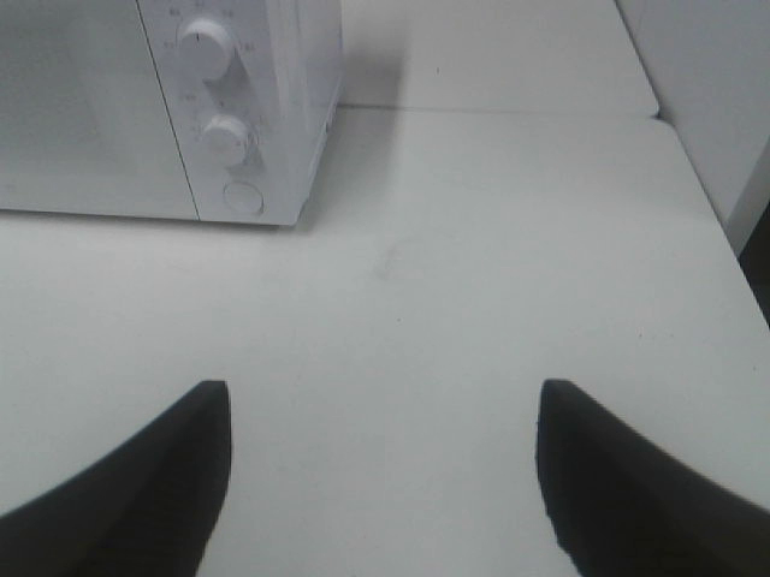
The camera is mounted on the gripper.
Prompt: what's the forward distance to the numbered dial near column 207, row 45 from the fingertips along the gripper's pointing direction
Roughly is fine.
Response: 35cm

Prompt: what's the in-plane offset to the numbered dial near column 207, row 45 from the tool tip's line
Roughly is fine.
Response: 12cm left / 7cm up

